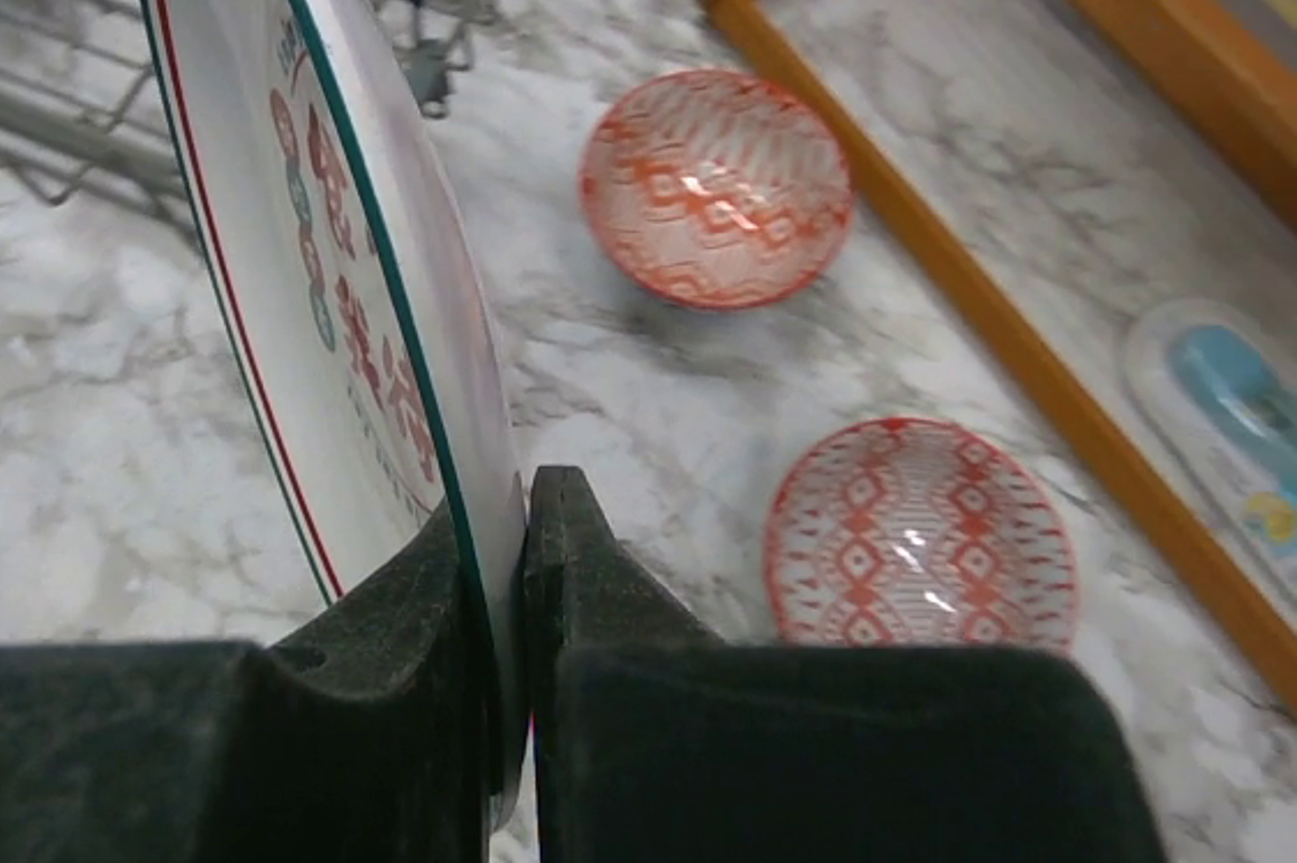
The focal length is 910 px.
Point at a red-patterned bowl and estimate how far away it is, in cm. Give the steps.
Position in the image: (714, 183)
Edge pixels: (631, 274), (800, 104)
Apparent size = sqrt((800 - 631)^2 + (274 - 104)^2) = 240 px
Physical size ≈ 10.8 cm
Distance = focal length * physical size / apparent size = 910 * 10.8 / 240 = 41.0 cm
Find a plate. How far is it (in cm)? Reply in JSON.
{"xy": [319, 194], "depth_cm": 18.8}
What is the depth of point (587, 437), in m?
0.417
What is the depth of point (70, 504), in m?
0.406
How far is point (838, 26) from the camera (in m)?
0.492
